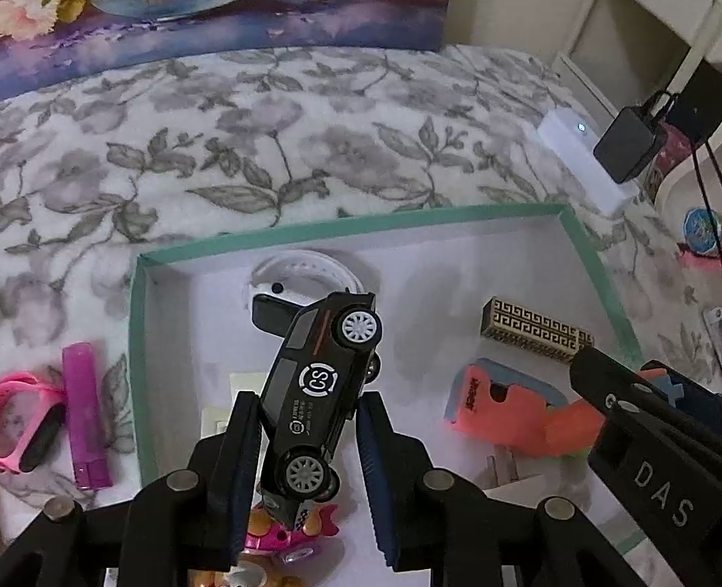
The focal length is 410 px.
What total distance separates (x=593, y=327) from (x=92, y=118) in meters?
0.434

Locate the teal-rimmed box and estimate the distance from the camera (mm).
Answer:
[136,374], 168 mm

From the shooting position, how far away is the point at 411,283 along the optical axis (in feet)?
0.809

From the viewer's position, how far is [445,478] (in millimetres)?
78

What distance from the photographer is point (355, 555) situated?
6.66 inches

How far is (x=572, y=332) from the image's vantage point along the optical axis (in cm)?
23.5

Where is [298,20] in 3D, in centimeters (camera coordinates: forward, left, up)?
(34.3, 5.3, 27.5)

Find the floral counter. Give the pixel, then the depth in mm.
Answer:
[41,187], 233 mm

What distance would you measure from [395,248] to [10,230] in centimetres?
27.6

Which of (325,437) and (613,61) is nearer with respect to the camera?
(325,437)

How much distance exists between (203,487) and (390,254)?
0.654ft

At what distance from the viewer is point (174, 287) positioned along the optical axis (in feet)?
0.705

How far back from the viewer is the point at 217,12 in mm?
310

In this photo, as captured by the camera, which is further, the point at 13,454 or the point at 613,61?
the point at 613,61

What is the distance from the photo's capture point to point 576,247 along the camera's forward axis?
10.69 inches

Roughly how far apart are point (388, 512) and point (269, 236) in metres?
0.172

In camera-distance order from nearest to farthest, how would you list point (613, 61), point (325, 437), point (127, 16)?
point (325, 437) < point (127, 16) < point (613, 61)

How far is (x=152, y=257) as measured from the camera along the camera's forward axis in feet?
0.644

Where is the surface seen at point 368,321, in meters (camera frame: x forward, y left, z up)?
(0.117, -0.002, -0.008)
